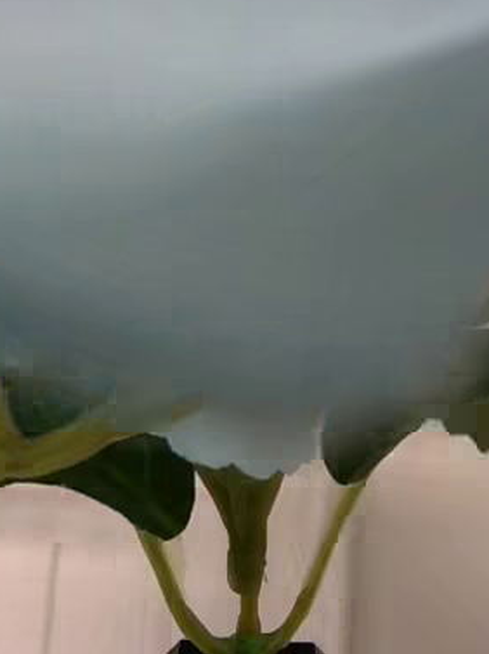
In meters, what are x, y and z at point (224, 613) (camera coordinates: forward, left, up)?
(0.285, 0.008, -0.120)

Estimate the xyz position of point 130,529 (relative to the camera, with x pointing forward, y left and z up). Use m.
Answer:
(0.292, 0.048, -0.087)

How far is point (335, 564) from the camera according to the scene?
0.968 feet

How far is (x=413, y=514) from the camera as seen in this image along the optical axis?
11.76 inches

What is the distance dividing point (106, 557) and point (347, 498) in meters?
0.11

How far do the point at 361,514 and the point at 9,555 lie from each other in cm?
15.3

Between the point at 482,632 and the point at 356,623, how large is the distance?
0.05m

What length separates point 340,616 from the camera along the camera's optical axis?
0.952 ft

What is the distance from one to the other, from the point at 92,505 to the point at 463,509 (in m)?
0.16

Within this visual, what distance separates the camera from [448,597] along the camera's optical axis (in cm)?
29.0

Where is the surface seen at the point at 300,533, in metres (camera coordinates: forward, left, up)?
(0.298, -0.025, -0.090)

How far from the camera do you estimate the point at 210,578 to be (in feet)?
0.94

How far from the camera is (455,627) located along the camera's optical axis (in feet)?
0.94

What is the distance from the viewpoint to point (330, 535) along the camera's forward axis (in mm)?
298

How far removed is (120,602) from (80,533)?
0.03 metres

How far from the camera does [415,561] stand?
0.965ft

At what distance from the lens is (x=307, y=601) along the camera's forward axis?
0.29m
